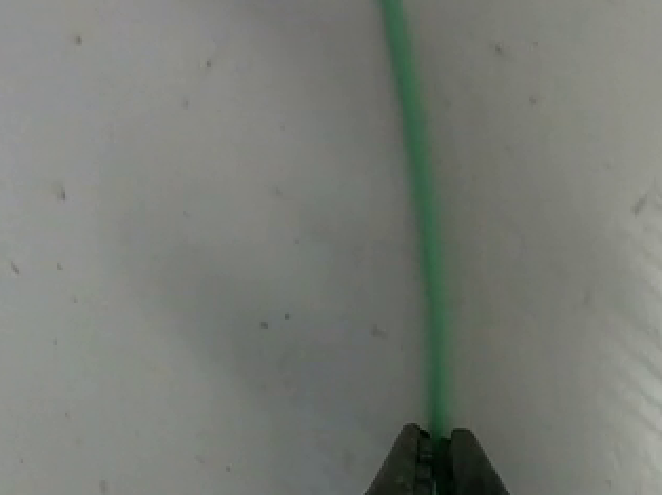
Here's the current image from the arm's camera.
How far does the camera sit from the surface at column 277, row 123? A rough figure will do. 6 in
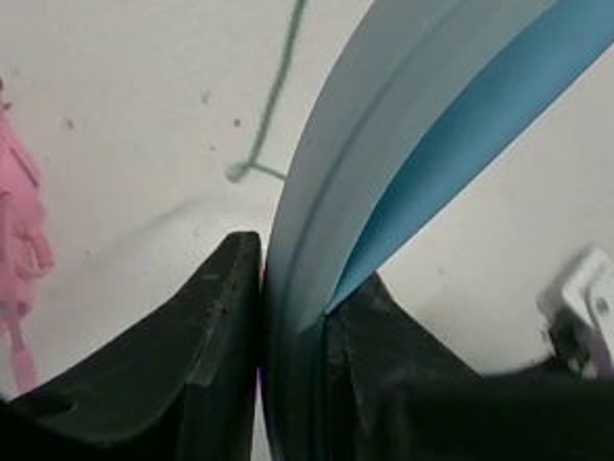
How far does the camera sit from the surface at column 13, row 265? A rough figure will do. 16 in
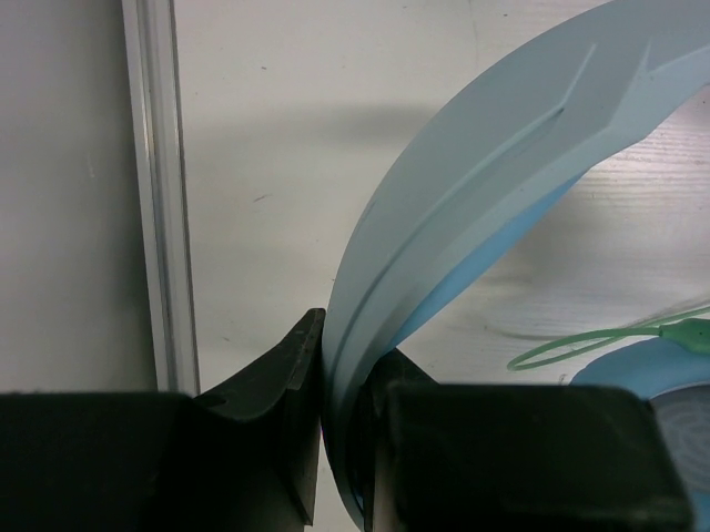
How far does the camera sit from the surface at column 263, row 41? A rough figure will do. 10 in
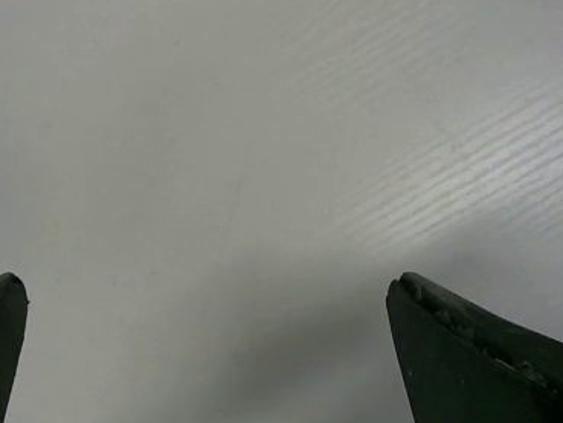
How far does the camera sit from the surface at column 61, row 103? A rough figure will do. 12 in
